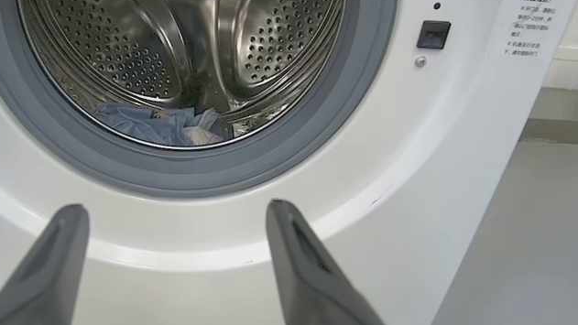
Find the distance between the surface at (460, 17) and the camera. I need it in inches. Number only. 14.3
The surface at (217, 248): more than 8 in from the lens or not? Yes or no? yes
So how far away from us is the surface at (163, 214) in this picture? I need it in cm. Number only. 41.6
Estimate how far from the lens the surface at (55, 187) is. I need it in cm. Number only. 37.9
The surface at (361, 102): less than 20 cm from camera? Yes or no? no
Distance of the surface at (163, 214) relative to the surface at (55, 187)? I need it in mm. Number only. 103
